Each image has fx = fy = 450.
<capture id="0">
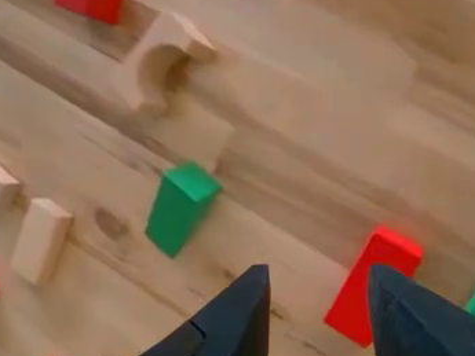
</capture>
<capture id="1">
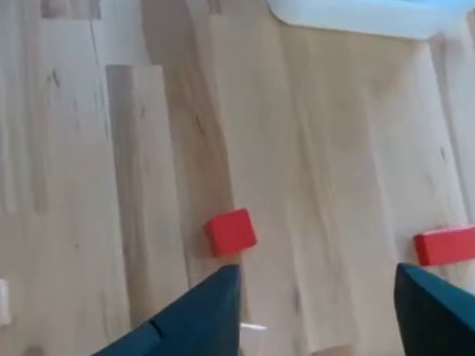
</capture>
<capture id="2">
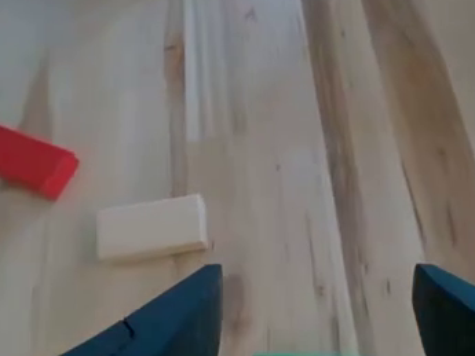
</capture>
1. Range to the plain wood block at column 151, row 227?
roughly 10.0 inches
